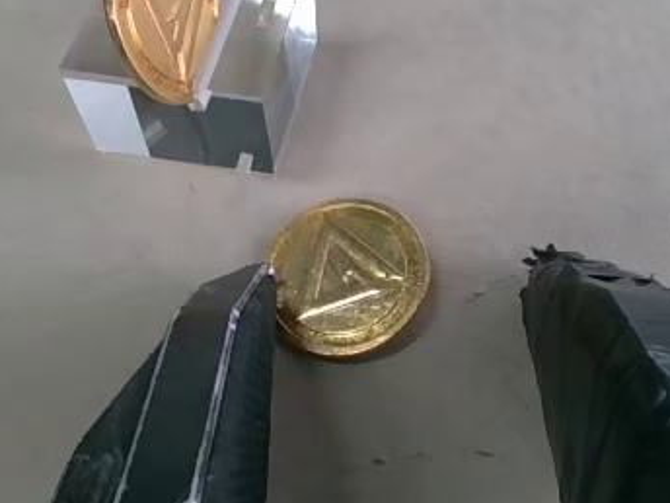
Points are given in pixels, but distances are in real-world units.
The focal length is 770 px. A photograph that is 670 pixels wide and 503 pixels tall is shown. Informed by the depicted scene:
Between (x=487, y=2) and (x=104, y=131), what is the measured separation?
0.221 ft

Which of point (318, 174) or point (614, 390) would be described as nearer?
point (614, 390)

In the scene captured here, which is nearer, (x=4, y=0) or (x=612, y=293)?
(x=612, y=293)

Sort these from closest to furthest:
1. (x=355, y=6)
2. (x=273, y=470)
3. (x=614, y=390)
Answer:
(x=614, y=390) → (x=273, y=470) → (x=355, y=6)

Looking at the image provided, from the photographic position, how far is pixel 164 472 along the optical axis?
2.44 inches

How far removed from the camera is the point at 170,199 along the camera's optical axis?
4.55 inches

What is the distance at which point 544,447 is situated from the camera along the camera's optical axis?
9.4 centimetres

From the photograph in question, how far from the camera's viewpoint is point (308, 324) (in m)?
0.101

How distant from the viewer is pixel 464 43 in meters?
0.127

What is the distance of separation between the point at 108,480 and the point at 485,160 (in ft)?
0.244

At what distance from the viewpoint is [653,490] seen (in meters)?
0.064

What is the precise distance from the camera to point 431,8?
0.131 meters

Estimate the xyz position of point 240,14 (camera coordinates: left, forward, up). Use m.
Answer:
(0.014, 0.109, 0.034)

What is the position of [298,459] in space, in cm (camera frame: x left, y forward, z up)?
(0.4, 9.4, -2.5)

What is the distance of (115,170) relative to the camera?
0.119m

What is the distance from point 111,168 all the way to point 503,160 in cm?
6.0

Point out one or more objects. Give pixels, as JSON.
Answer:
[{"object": "small clear case", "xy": [226, 102]}]
